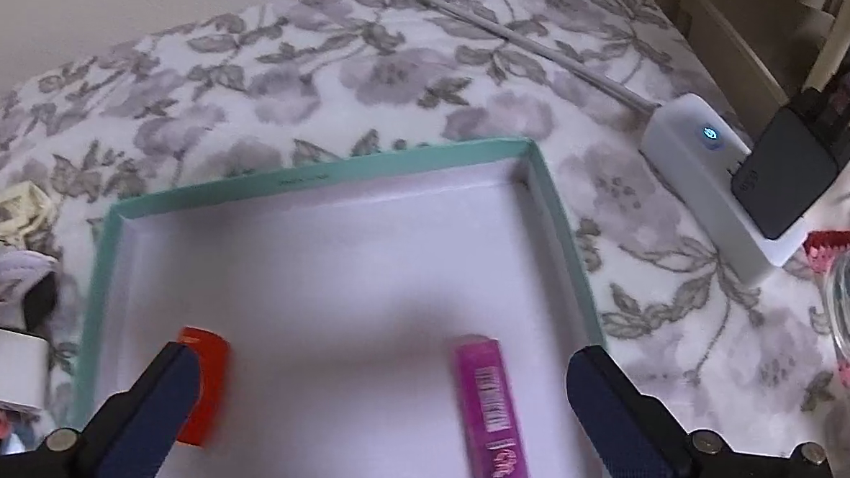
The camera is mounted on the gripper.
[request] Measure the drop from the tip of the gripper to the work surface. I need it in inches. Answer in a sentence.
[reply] I'd estimate 2.5 inches.
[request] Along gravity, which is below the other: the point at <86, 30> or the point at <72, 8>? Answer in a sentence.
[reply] It's the point at <86, 30>.
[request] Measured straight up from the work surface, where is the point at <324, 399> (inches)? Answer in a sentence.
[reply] It's 0.0 inches up.
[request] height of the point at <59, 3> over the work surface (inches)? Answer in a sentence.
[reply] It's 2.6 inches up.
